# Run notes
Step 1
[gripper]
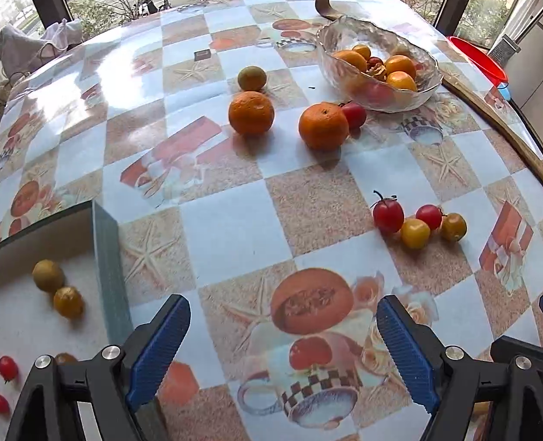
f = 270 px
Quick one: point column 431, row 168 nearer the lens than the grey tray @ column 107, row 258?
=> no
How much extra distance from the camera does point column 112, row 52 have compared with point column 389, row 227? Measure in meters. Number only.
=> 0.113
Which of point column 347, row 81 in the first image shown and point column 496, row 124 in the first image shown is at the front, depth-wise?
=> point column 347, row 81 in the first image shown
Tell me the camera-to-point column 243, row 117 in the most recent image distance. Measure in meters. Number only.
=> 0.189
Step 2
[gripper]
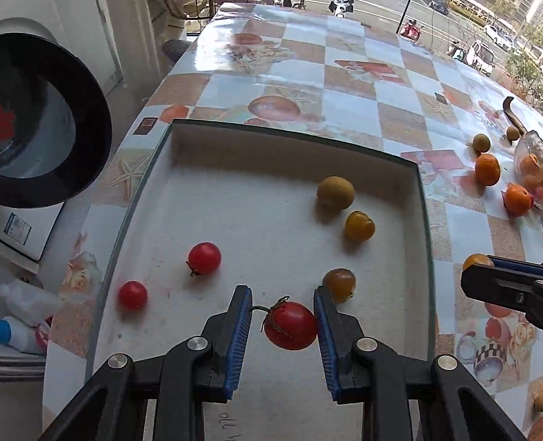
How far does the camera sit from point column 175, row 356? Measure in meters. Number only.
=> 0.072
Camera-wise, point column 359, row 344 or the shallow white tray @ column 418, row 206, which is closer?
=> point column 359, row 344
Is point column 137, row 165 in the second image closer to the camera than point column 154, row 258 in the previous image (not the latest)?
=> no
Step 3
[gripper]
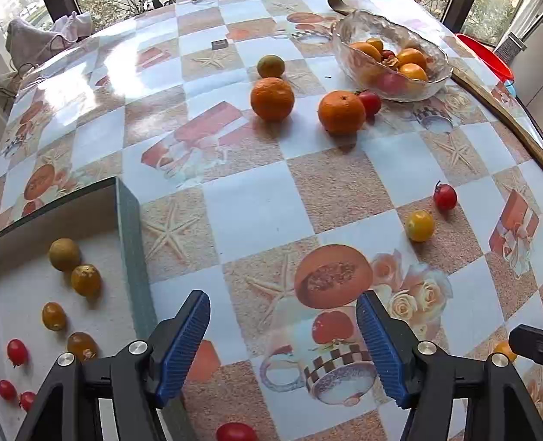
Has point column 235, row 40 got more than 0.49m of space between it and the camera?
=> no
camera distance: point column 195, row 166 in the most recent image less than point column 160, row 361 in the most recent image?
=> no
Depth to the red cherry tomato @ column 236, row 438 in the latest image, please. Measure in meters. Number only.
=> 0.116
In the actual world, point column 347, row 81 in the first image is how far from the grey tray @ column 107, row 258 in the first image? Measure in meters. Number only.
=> 0.224
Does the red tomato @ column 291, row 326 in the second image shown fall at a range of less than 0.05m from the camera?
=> no
